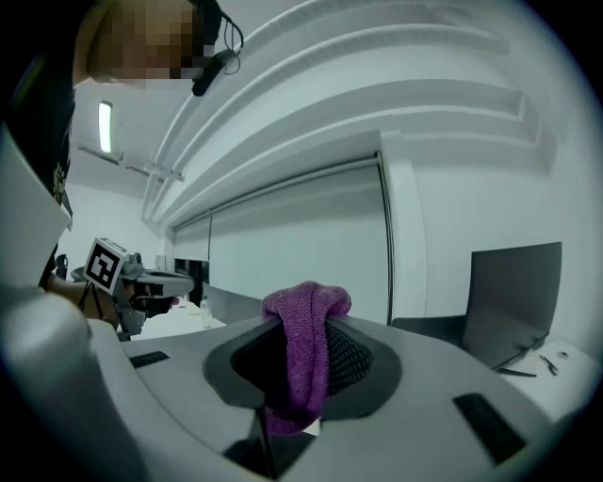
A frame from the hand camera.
Depth estimate for pixel column 265, row 223, please. I need it in inches. Just the number.
42.4
Tell me how far it is between pixel column 316, row 280 and pixel column 265, row 223. I need it in inches. Just the number.
22.7
Is it pixel column 249, row 327 or pixel column 275, row 167 that's closer to the camera?
pixel column 249, row 327
Is the separation between pixel column 316, row 280 and the camera under 20 inches? Return a boolean.
false
I'd like the distance from the camera to pixel column 411, row 274. I need it in inches. Just the number.
17.1
Depth comparison between pixel column 299, row 129 and pixel column 394, row 264: which is farther?
pixel column 299, row 129
